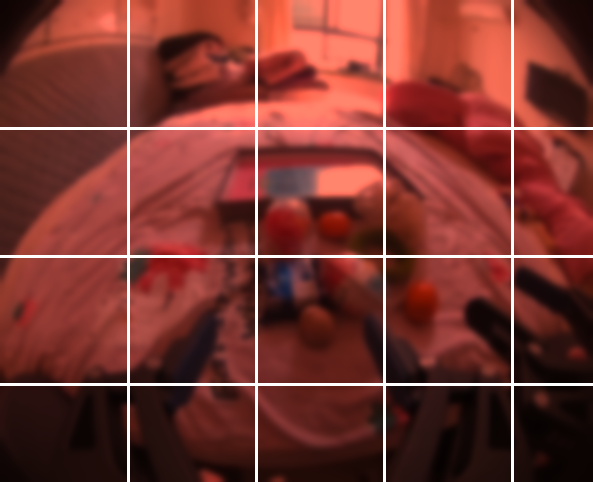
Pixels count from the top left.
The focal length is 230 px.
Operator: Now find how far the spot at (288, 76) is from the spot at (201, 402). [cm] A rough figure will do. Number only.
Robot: 144
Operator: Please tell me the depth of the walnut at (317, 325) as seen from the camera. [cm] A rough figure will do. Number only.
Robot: 17
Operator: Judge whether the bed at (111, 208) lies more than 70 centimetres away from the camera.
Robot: no
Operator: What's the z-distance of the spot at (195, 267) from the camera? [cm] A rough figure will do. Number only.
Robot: 24
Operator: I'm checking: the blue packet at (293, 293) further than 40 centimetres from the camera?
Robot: no
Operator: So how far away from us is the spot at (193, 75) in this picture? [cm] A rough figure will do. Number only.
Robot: 95
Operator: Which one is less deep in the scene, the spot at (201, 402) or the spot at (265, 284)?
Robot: spot at (201, 402)
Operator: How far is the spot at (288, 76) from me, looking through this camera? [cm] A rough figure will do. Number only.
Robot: 102
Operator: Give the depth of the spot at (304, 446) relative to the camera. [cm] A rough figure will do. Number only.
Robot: 13
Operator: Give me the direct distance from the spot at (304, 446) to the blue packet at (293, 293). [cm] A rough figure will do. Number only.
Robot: 13
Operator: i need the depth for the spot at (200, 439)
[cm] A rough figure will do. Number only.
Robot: 13
